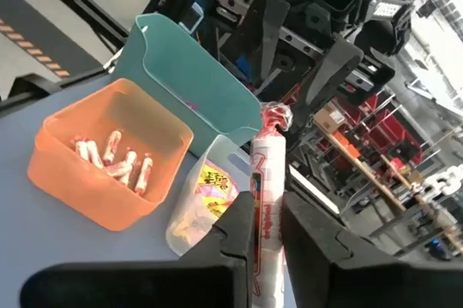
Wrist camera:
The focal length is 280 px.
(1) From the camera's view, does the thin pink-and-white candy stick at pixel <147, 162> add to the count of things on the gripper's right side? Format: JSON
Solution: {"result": "no"}
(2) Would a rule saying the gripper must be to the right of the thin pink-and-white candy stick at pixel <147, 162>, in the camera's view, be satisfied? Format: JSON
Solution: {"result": "yes"}
